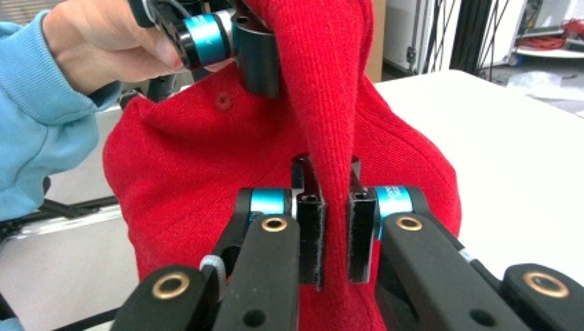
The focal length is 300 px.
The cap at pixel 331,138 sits 3 in from the camera.
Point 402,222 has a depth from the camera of 3 in.
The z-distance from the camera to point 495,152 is 14 in.
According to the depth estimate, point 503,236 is 10 in from the camera.
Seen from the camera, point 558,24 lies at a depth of 89 in.
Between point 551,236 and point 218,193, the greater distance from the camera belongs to point 551,236.
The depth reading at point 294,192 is 4 in.
